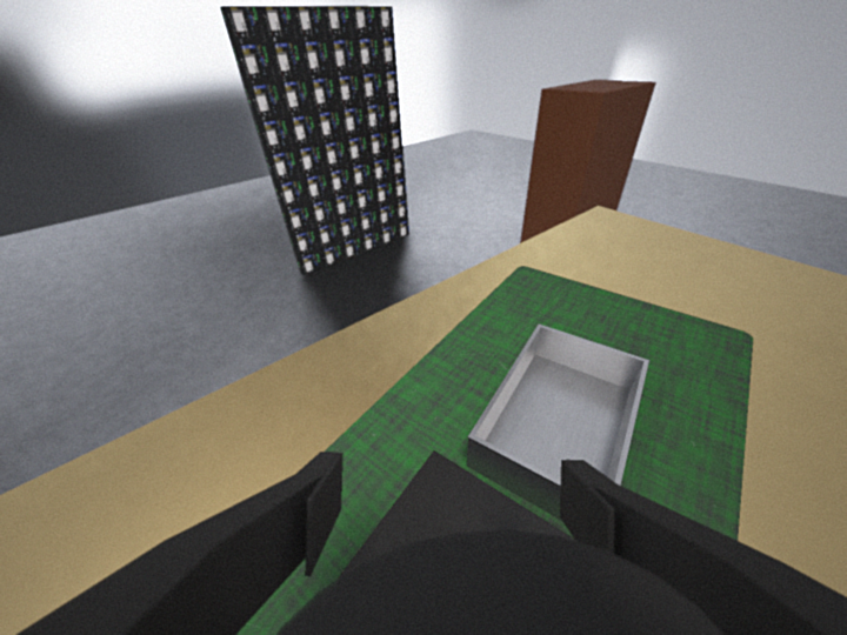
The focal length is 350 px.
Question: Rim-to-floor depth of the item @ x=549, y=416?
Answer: 39 mm

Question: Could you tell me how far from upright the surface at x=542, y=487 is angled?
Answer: 0 deg

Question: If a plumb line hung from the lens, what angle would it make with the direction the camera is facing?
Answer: 52 deg

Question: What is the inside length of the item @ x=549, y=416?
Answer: 147 mm

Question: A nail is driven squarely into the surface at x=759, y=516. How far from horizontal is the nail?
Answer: 90 deg

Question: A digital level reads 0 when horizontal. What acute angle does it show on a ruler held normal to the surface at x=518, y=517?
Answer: 90 deg

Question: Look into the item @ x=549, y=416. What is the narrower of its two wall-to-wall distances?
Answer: 94 mm

